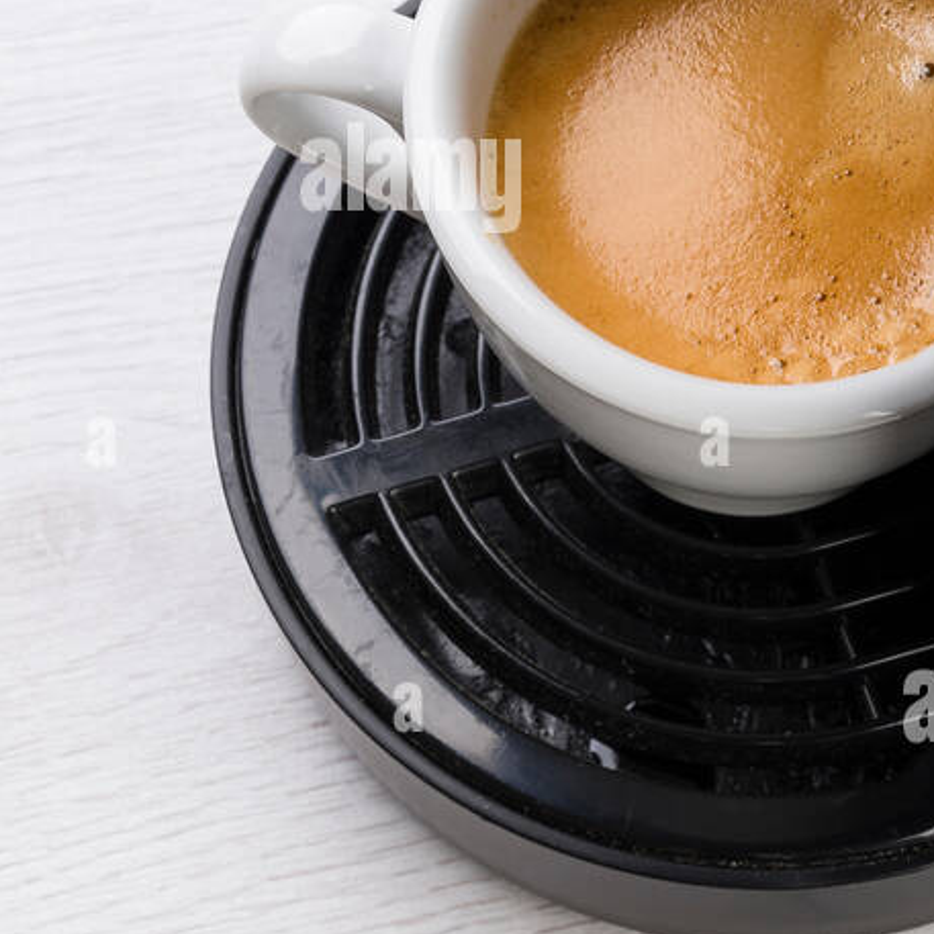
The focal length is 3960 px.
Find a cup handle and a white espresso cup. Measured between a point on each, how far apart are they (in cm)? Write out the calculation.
Cup handle: at (334, 92), depth ≈ 44.7 cm
White espresso cup: at (448, 180), depth ≈ 44.0 cm
Difference in the image plane ≈ 1.6 cm
Depth difference = 44.7 − 44.0 = 0.7 cm
Distance = √(difference in the image plane² + depth difference²) = √(1.6² + 0.7²) = 1.7 cm
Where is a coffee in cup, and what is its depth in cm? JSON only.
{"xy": [773, 142], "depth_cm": 45.7}
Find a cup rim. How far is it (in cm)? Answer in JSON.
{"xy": [702, 391], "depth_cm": 42.6}
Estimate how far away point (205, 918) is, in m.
0.475
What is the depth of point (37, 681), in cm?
49.1
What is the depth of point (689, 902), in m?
0.447
